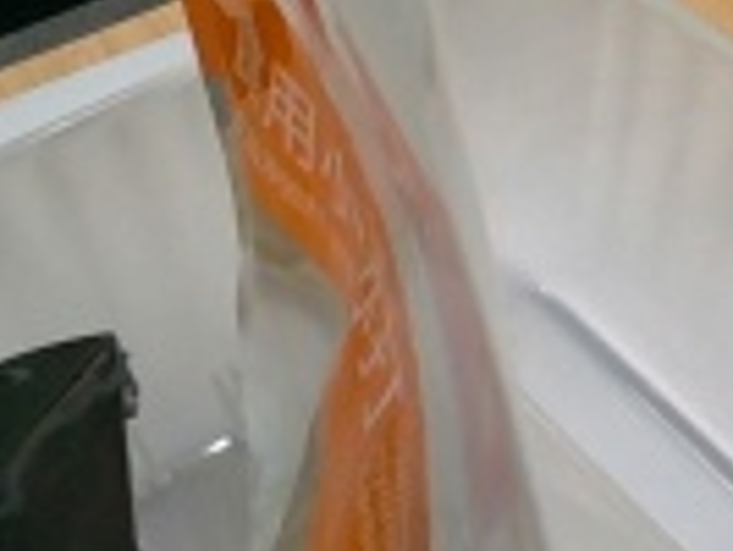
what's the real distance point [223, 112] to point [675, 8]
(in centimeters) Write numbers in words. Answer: Nine centimetres
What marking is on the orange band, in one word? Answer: Writing
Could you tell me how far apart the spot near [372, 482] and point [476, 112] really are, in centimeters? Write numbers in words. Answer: Fifteen centimetres
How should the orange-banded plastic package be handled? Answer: Grip it gently, since it looks like thin, flexible plastic that could crumple or tear.
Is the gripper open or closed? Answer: I can't tell, because the gripper's jaws aren't clearly visible in this photo.
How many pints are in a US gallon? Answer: There are 8 US pints in a US gallon.
